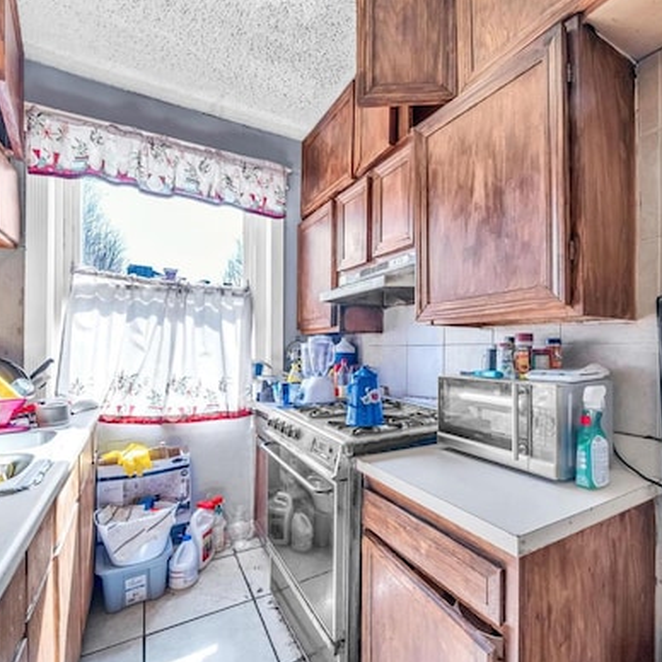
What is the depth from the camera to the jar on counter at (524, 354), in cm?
123.3
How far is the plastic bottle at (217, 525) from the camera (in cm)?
218.6
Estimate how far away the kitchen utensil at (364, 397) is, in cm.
145.0
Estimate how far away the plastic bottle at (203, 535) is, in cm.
204.7
